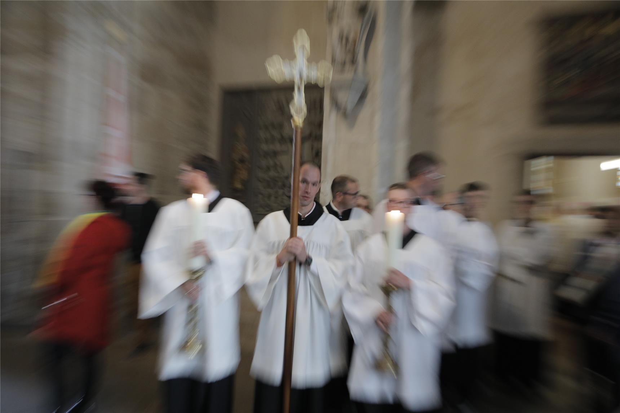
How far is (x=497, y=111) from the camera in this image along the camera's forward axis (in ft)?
13.5

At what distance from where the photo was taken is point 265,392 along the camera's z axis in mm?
1955

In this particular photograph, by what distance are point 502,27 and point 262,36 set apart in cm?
450

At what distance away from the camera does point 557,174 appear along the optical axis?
13.2 feet

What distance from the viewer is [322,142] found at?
5844 millimetres

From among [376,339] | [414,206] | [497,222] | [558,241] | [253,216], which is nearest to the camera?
[376,339]

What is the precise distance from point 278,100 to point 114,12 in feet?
10.0

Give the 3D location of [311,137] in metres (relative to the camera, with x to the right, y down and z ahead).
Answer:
(0.04, -1.35, 6.19)

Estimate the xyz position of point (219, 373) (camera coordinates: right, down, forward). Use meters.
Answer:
(-0.56, 1.03, 1.95)

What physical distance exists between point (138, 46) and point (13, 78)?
1.77m

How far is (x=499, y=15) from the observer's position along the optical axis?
4.10m

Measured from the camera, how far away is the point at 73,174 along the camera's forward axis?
13.0 ft

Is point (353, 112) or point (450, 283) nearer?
point (450, 283)

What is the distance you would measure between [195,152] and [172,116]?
859 millimetres

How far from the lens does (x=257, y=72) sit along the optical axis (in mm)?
6668

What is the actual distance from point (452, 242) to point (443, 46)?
3.14 m

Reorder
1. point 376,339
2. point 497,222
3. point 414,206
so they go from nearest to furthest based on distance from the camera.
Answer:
point 376,339 → point 414,206 → point 497,222

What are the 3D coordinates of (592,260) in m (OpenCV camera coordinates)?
(2.30, 0.44, 2.57)

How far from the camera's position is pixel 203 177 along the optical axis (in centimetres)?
208

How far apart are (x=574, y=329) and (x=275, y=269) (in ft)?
13.6

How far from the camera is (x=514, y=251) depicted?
2910 millimetres

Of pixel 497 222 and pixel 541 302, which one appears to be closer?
pixel 541 302

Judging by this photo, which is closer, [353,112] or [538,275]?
[538,275]
